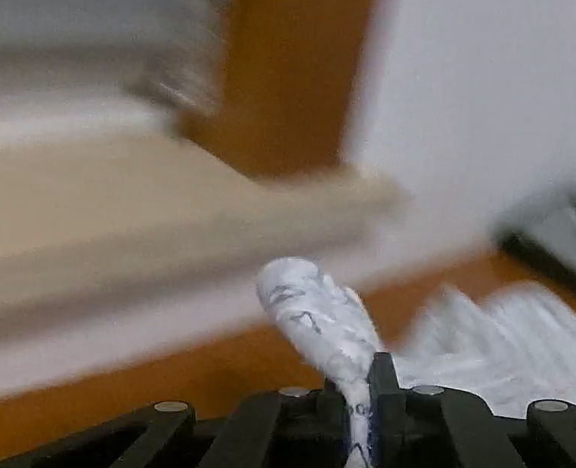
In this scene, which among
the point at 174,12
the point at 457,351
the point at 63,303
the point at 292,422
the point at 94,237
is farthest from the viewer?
the point at 457,351

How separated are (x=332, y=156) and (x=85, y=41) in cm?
17.4

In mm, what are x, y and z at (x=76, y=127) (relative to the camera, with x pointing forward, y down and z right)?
(357, -70, -144)

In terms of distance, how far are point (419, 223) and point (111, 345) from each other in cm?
28.7

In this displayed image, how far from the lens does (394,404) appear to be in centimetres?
10.7

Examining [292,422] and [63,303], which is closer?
[292,422]

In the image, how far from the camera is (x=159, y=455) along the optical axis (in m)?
0.082

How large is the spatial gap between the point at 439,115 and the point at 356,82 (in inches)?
4.78

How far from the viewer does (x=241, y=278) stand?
0.381m

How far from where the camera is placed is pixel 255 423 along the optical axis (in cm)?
9.1

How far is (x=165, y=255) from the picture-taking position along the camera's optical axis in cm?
28.3

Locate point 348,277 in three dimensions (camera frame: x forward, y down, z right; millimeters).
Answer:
(456, 36, 49)

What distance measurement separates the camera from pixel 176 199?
0.306m

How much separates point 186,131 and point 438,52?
0.641 feet

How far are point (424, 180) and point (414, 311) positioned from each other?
11.0 centimetres

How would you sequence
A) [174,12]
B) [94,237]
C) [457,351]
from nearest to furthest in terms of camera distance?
[94,237] < [174,12] < [457,351]

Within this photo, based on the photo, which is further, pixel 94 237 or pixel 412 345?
pixel 412 345

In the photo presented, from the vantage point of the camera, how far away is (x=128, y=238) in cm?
26.5

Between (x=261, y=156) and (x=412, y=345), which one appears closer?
(x=261, y=156)

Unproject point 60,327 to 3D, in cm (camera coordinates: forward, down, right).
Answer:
(30.4, 5.3, -13.3)

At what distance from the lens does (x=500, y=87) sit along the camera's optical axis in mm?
476

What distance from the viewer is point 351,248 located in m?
0.444

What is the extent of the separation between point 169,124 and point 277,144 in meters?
0.104
